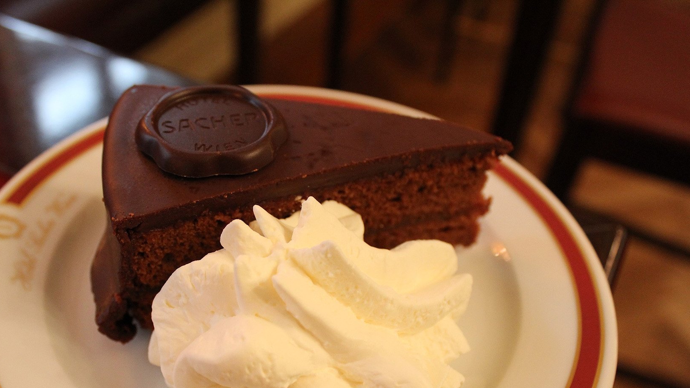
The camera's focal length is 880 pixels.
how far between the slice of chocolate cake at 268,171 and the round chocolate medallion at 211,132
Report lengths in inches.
Straight line: 0.7 in.
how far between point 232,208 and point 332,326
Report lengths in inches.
Straight line: 1.8 in.
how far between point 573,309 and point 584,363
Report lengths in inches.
Straight line: 0.7 in.
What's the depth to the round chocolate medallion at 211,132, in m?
That's 0.220 m.
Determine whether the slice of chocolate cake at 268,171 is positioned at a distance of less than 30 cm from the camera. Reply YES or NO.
YES
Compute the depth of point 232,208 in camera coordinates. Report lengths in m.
The depth is 0.217 m.
